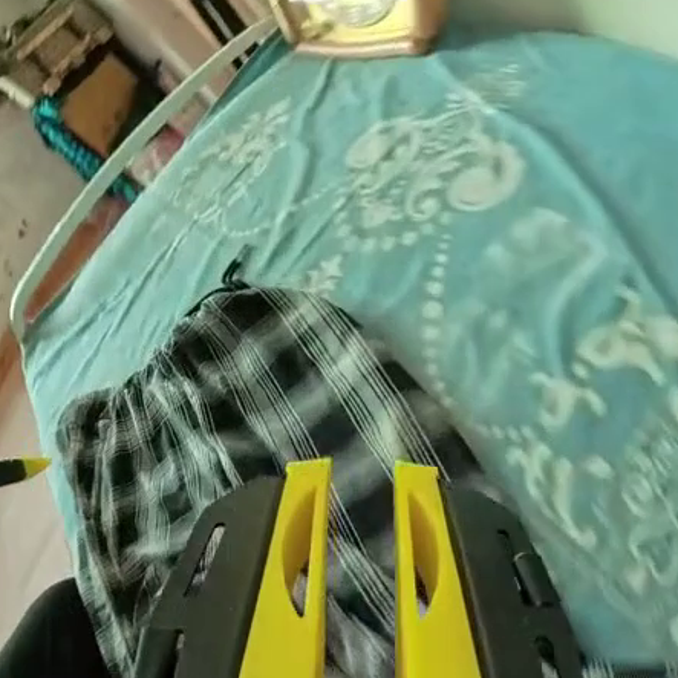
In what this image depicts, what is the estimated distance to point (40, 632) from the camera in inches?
12.18

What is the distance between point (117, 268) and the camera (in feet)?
2.27

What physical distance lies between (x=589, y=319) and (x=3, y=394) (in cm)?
323.4

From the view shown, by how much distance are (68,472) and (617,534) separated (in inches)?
21.05

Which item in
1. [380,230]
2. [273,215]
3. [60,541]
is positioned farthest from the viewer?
[60,541]

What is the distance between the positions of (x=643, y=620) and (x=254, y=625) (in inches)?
8.61

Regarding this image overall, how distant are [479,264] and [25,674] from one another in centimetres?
56.6

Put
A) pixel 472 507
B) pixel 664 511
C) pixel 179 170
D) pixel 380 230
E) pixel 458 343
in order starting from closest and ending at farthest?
pixel 472 507 < pixel 664 511 < pixel 458 343 < pixel 380 230 < pixel 179 170

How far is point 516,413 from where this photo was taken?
0.27m

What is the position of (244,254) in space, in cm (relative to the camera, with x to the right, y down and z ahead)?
(-10.9, -10.1, 50.9)

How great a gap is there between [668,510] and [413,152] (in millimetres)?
402

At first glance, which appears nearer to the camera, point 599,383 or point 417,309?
point 599,383

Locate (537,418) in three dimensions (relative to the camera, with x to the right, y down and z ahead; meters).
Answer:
(0.129, 0.046, 0.260)

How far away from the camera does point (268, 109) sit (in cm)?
67.5

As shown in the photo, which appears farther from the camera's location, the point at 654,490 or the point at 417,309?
the point at 417,309

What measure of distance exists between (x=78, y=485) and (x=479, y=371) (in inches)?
16.90

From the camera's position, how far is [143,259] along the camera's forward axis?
2.139 feet

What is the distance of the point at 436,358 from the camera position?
0.32 m

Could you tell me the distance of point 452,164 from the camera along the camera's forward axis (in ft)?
1.35

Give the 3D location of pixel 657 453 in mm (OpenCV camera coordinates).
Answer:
(189, 54, 207)

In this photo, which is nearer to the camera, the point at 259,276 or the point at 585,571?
the point at 585,571

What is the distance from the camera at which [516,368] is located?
285 mm

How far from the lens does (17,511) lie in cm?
172.9
